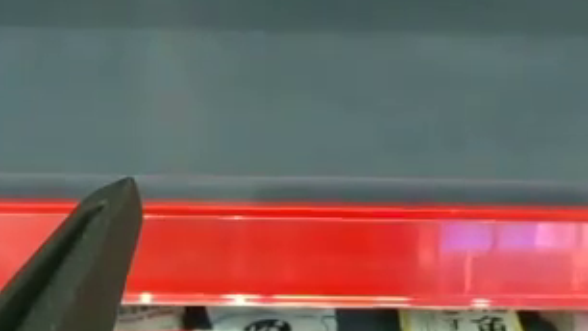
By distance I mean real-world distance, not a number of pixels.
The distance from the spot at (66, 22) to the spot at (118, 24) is 3cm.
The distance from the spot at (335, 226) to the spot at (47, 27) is 19cm.
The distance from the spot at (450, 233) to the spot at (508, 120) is 6cm.
